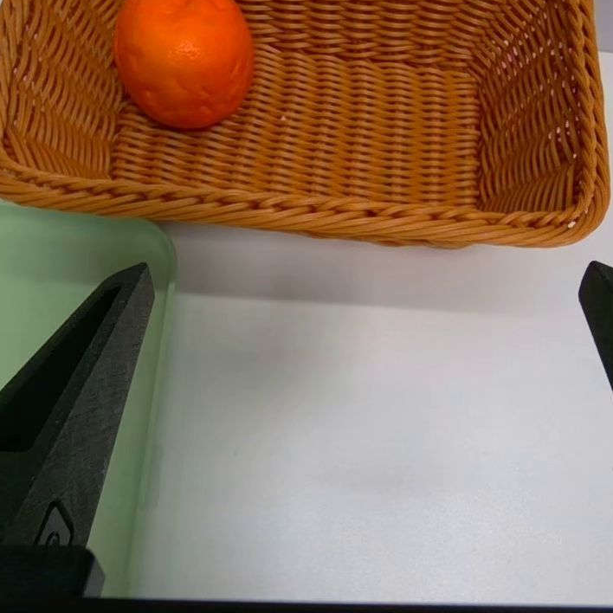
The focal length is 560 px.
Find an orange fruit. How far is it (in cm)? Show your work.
Position in the image: (183, 34)
Edge pixels: (114, 59), (253, 59)
Size in the image = 253 - 114 = 139 px
Actual size ~ 7.2 cm
Depth = focal length * actual size / size in the image = 560 * 7.2 / 139 = 29.0 cm
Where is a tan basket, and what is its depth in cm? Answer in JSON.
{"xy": [413, 133], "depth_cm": 35.3}
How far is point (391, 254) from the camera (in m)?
0.346
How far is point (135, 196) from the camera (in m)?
0.244
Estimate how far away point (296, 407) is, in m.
0.313
